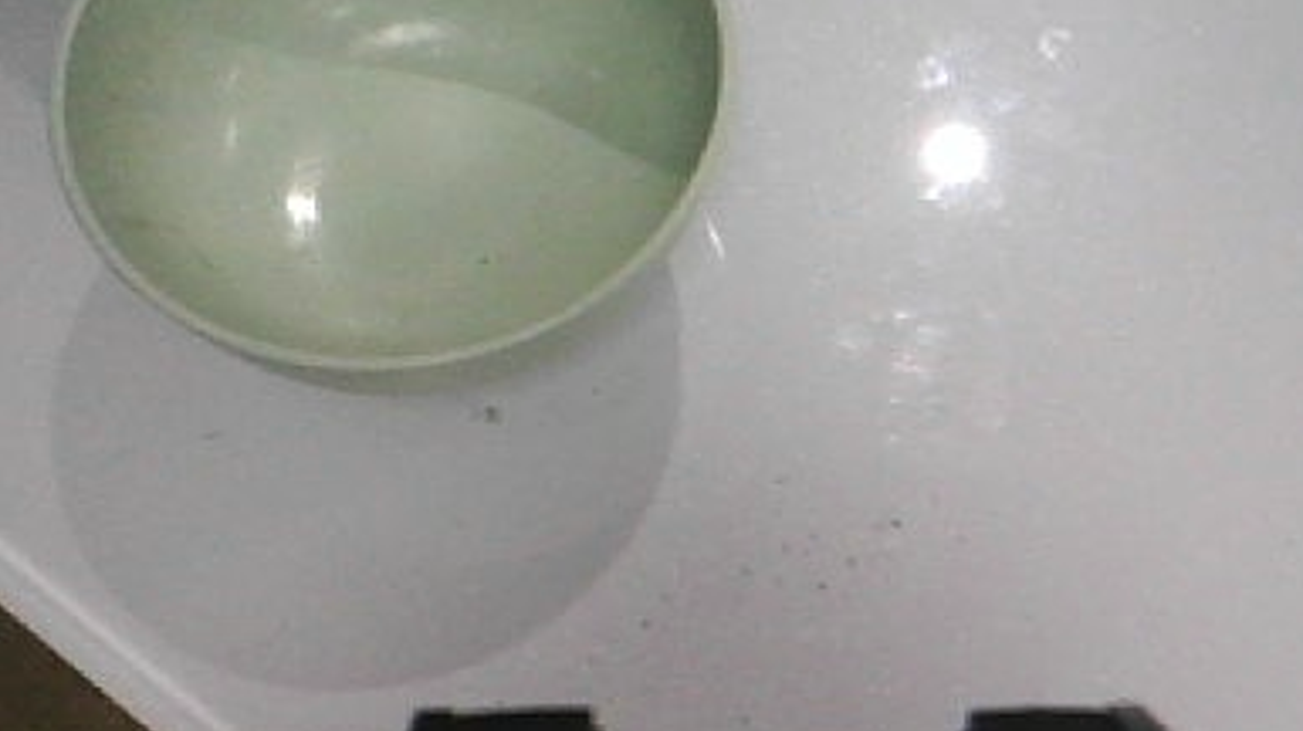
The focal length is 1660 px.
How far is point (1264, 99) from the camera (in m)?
0.40
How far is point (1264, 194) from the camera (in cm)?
39.1
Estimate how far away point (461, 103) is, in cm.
38.3
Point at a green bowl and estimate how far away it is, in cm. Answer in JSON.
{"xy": [390, 79], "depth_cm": 38.2}
